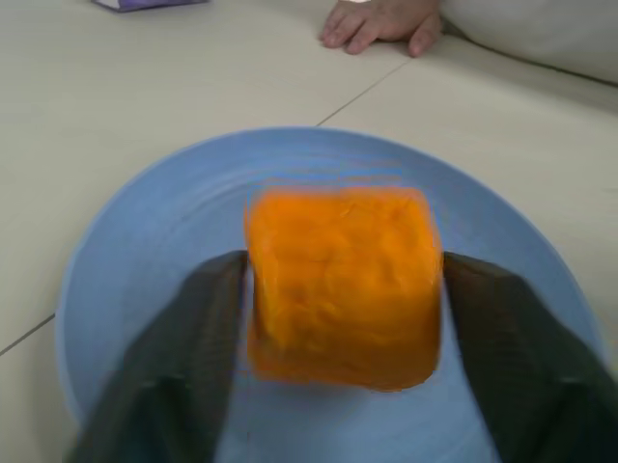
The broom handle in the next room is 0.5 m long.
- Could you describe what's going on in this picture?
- A blurry, blocky orange object sits between two dark gripper fingers above a round blue plate. The plate rests on a pale surface with thin dark seams. A person's hand is resting on the surface near the top, and part of a purple item shows at the upper left.
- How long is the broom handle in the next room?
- 0.5 m
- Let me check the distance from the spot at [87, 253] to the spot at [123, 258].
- 1.6 centimetres
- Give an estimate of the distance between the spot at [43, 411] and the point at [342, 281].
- 11.0 centimetres
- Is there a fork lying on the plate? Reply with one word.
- No
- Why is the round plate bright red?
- It's actually blue.
